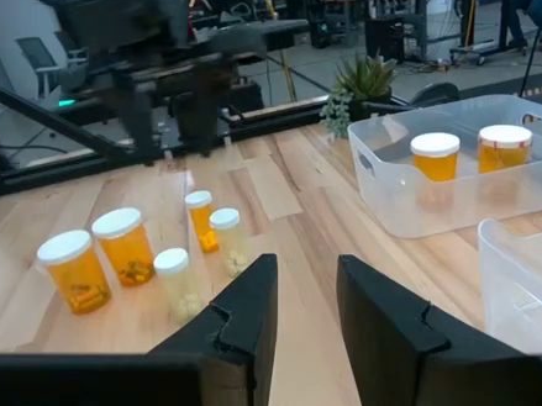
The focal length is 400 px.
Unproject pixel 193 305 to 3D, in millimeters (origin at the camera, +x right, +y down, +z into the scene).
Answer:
(-63, 83, 325)

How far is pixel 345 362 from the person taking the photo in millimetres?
267

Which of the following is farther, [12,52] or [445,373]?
[12,52]

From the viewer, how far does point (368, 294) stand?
3.15 inches

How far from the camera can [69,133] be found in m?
0.671

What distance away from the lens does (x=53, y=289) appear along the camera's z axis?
40.7cm

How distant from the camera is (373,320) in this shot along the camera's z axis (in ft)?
0.256

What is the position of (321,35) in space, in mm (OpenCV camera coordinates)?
(599, -1981, 4652)

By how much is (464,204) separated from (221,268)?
0.236 meters

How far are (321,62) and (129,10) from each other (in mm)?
4476

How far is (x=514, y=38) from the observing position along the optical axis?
158.73 inches

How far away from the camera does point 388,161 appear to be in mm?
506

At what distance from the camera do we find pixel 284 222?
1.455ft

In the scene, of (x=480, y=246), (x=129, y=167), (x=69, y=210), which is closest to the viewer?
(x=480, y=246)

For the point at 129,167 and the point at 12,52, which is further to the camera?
the point at 12,52

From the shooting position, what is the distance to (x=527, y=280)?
22.0 cm

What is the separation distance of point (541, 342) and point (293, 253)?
209mm

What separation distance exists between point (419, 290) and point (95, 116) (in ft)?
3.079

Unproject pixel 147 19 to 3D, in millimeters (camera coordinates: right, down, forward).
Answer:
(-93, -138, 297)

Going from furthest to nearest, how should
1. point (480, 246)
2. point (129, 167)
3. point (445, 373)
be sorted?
point (129, 167)
point (480, 246)
point (445, 373)

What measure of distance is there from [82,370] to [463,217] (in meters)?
0.389

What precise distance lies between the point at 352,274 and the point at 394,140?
43.7cm
